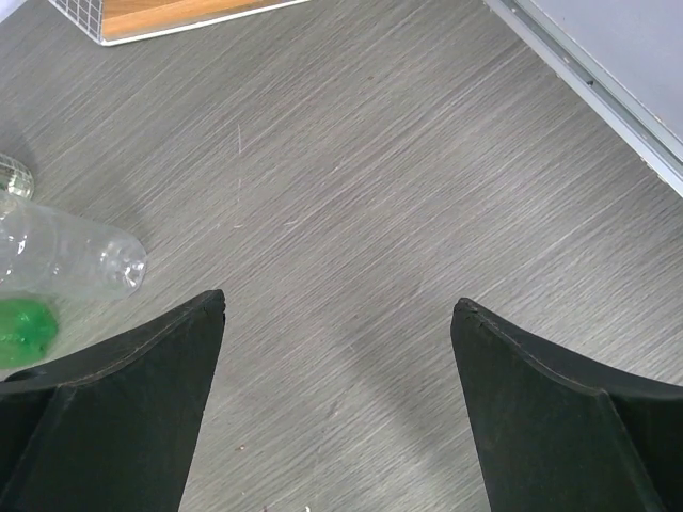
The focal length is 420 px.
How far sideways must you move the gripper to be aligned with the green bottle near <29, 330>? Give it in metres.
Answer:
0.273 m to the left
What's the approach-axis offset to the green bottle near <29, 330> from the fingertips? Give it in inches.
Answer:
approx. 3.9 in
